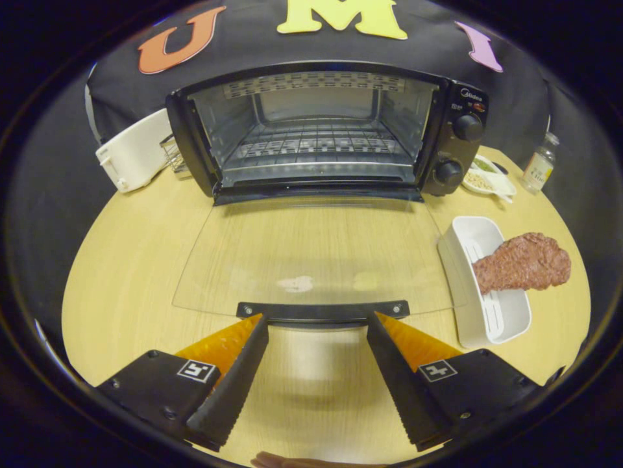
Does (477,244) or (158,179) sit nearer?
(477,244)

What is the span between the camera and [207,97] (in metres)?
0.166

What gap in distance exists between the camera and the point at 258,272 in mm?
211

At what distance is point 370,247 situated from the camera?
0.222 meters

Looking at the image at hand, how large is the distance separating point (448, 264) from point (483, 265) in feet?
0.133

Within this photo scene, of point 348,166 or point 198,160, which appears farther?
point 348,166

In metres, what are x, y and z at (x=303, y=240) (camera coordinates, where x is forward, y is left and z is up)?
(0.234, 0.009, -0.009)

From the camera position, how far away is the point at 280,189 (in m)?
0.251

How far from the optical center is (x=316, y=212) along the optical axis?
260mm

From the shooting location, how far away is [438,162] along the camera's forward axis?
199mm

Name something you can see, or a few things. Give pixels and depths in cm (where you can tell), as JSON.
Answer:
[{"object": "small glass bottle", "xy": [538, 166]}, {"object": "toaster oven", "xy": [321, 130], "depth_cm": 33.9}]

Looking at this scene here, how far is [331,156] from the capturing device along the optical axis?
0.949 ft

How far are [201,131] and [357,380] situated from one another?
32.5cm

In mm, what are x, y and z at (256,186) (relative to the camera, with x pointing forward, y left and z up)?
(251, 70, 68)

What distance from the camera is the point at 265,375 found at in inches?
5.52

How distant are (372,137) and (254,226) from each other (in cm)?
25.7

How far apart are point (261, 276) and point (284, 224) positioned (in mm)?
79

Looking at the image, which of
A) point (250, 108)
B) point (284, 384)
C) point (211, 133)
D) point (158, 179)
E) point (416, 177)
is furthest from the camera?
point (158, 179)
